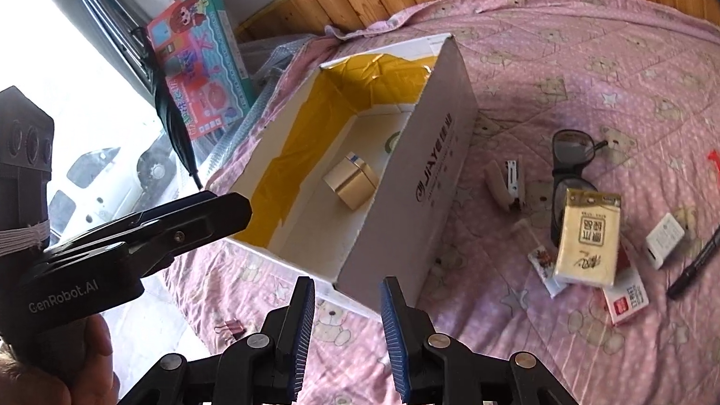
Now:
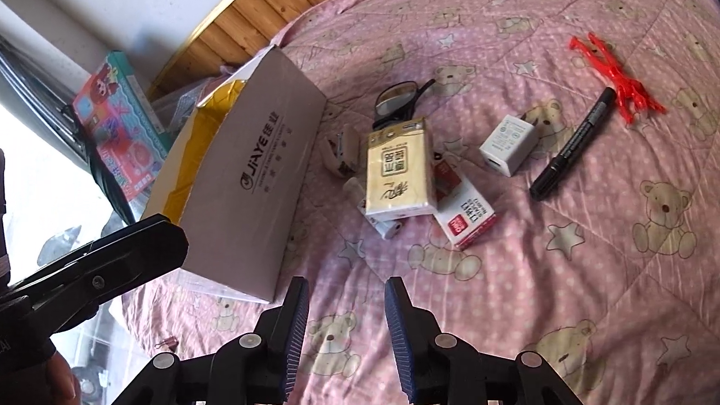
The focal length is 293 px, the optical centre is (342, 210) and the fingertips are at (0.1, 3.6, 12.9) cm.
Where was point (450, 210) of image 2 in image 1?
[618, 290]
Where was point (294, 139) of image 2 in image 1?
[458, 149]
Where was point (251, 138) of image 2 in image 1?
[431, 141]
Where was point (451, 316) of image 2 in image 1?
[592, 383]
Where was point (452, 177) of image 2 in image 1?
[623, 258]
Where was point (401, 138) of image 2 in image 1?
[601, 209]
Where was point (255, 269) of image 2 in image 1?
[405, 293]
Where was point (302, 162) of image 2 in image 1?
[458, 176]
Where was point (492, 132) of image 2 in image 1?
[656, 225]
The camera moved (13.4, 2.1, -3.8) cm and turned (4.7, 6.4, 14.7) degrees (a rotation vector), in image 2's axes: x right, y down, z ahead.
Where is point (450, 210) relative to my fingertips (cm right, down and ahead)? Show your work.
In image 1: (618, 290)
Lens distortion: too large to triangulate
Estimated depth ≈ 20.6 cm
Right of the camera ≈ 8.0 cm
Down from the camera ≈ 0.0 cm
From the fingertips = (right, down, depth) - fingertips = (8.0, 0.0, 20.6) - (0.1, 3.6, 12.9) = (7.9, -3.6, 7.7) cm
Is that point where the fingertips would close? no
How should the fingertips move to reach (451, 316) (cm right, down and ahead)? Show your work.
In image 1: (592, 383)
Lens distortion: too large to triangulate
Estimated depth ≈ 18.3 cm
Right of the camera ≈ 7.5 cm
Down from the camera ≈ 7.4 cm
From the fingertips = (right, down, depth) - fingertips = (7.5, 7.4, 18.3) - (0.1, 3.6, 12.9) = (7.4, 3.8, 5.4) cm
Is that point where the fingertips would close? no
